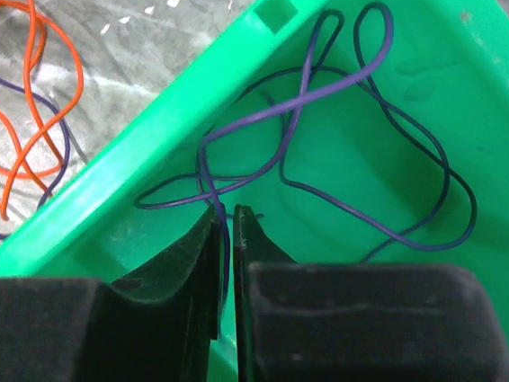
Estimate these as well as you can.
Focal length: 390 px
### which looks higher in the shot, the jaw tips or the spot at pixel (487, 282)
the jaw tips

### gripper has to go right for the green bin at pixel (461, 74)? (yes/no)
yes

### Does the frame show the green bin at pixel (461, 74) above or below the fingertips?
above

